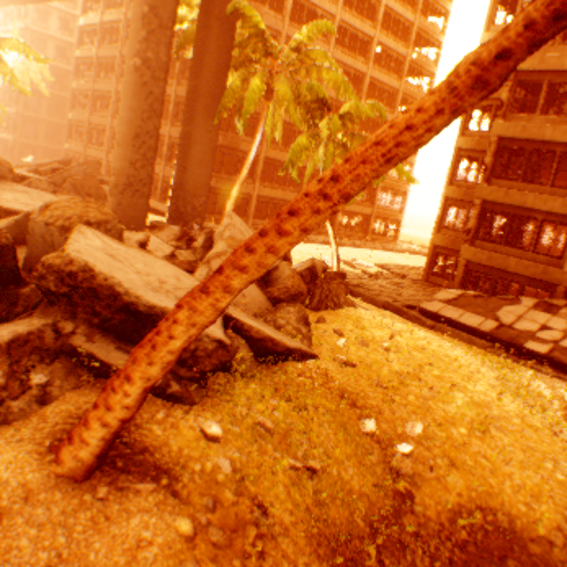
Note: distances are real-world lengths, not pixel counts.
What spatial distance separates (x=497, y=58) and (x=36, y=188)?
24092mm

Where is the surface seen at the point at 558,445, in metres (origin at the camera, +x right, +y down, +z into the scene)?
(6.42, 3.78, 11.62)

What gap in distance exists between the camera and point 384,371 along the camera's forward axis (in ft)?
38.6

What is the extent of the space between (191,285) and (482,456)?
6633 mm

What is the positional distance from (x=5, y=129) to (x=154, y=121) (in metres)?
53.7

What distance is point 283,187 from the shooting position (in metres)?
43.1

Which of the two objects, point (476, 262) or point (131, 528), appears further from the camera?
point (476, 262)

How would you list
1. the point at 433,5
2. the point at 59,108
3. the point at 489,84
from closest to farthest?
the point at 489,84, the point at 433,5, the point at 59,108

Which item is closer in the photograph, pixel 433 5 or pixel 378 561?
pixel 378 561

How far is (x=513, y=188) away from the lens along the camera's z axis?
77.0 ft

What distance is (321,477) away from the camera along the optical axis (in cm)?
781

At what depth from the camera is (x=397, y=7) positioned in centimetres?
4585

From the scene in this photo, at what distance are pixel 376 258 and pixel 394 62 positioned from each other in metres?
24.8

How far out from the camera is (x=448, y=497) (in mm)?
8945

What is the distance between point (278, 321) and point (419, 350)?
445 cm

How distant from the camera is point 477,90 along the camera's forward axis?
3.64m

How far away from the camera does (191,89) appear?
23628 millimetres

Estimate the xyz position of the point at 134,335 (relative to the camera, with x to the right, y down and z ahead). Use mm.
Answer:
(-2184, 789, 8073)

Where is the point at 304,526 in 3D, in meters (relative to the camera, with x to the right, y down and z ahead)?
(0.30, 3.14, 6.73)

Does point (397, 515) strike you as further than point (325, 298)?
No

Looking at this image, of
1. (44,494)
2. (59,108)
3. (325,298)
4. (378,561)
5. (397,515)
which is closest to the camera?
(44,494)

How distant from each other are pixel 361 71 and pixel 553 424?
38.9m

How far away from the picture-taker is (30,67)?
5775cm
